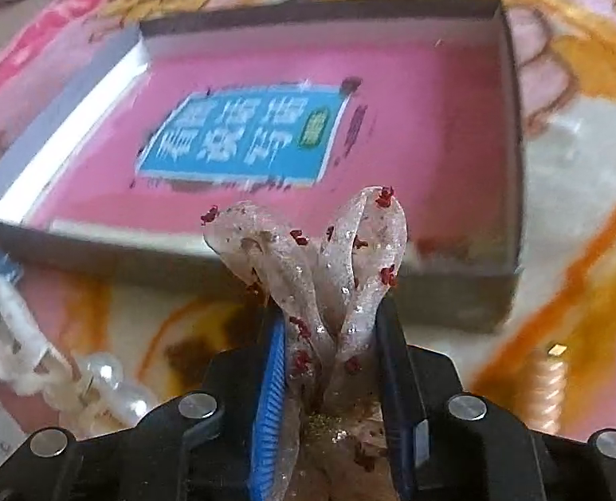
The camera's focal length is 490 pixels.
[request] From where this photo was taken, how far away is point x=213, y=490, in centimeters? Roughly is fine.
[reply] Around 7 cm.
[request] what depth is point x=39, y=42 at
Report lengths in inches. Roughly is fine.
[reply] I'd estimate 20 in.
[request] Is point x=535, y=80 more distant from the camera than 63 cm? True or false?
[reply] False
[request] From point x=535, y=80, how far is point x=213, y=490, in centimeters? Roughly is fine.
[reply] About 29 cm.
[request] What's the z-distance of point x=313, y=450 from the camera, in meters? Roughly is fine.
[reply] The depth is 0.10 m.
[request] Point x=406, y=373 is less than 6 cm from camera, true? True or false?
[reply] False
